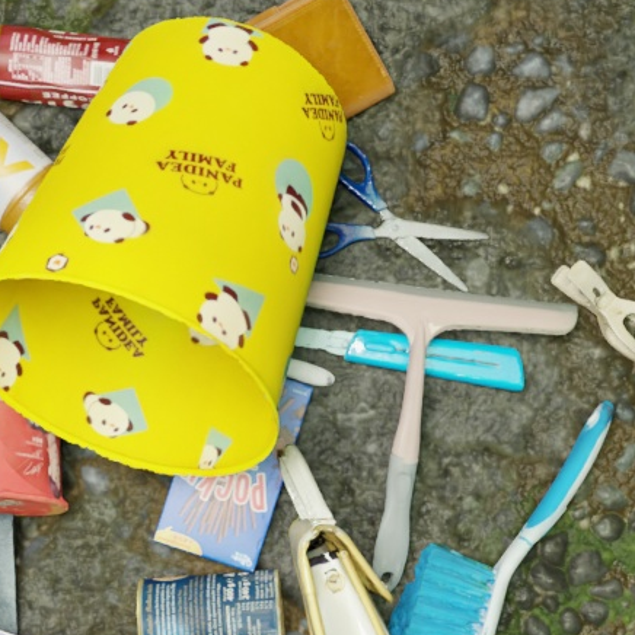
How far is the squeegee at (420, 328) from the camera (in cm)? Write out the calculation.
Endpoints: (396, 283), (396, 586)
Actual size ≈ 23.7 cm
Size in pixels = 586 - 283 = 303 px
Focal length ≈ 1340 px
Distance from the camera = focal length * actual size / size in pixels = 1340 * 23.7 / 303 = 104.8 cm
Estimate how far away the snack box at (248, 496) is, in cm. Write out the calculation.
Endpoints: (288, 380), (226, 565)
Actual size ≈ 15.6 cm
Size in pixels = sqrt((288 - 226)^2 + (565 - 380)^2) = 195 px
Distance from the camera = focal length * actual size / size in pixels = 1340 * 15.6 / 195 = 107.2 cm
